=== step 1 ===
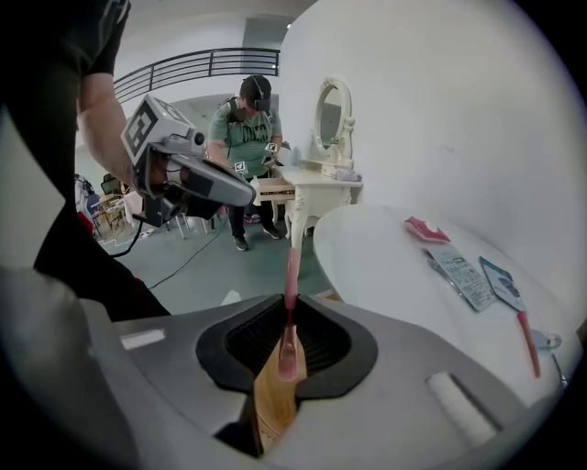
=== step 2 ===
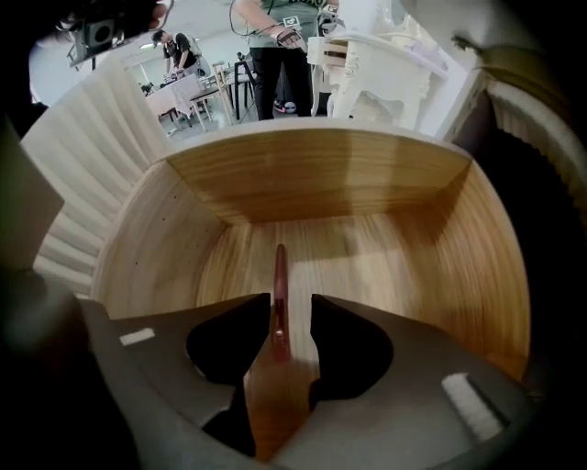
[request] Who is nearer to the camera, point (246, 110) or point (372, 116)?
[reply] point (372, 116)
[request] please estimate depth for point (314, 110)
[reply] 128 cm
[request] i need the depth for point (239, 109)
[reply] 153 cm
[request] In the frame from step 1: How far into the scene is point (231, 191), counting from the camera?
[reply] 15 cm
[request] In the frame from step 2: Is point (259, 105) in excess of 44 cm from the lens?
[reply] yes
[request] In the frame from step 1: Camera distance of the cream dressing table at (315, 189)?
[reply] 76 cm
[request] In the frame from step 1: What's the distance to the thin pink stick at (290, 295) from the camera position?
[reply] 11 cm
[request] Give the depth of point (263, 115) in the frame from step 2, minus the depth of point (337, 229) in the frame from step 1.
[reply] 70 cm
